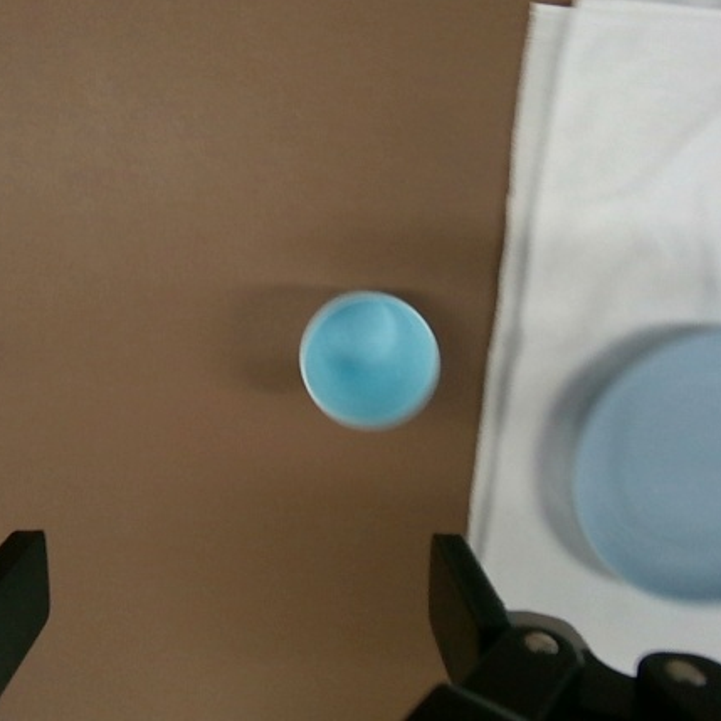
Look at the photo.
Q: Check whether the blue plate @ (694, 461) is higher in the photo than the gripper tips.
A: Yes.
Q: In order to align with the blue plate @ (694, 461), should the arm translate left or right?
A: Right, as far as I can tell.
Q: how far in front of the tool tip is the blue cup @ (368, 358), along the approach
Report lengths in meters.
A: 0.262 m along the approach axis.
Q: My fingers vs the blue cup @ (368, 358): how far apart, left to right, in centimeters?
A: 6.8 cm to the right to line up with the blue cup @ (368, 358).
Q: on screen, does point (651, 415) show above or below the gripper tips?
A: In the picture, point (651, 415) is above the gripper tips.
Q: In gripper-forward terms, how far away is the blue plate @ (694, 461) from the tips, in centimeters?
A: Around 28.1 cm forward.
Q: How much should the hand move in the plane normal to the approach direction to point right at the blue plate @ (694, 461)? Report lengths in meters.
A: To line the gripper up with the blue plate @ (694, 461) in its own frame, it should move 0.299 m to the right and 0.057 m down.
